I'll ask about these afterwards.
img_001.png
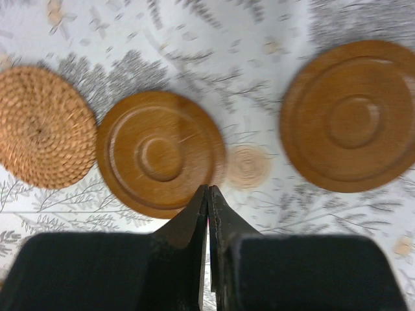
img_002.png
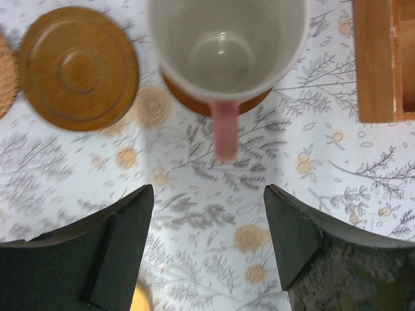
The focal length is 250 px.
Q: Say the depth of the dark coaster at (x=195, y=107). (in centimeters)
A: 22.9
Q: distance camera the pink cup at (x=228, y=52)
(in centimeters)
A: 22.0
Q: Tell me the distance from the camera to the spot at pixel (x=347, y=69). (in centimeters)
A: 23.1
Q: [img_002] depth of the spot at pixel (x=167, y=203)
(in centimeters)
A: 24.8
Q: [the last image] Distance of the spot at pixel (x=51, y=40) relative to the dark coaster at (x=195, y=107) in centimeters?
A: 14.1
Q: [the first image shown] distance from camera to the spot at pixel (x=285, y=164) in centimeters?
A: 20.7
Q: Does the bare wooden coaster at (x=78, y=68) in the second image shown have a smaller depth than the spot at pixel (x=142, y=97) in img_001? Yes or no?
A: no
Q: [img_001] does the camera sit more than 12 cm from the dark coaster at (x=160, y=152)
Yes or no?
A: yes
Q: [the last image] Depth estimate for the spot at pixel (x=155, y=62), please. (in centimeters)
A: 23.3
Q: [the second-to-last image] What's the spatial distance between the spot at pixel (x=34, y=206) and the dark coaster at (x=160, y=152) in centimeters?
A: 14.9
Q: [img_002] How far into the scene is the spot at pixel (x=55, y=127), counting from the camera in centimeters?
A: 24.2
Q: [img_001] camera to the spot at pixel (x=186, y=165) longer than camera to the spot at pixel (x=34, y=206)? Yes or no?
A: no
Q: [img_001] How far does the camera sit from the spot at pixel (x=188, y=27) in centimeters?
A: 18.2
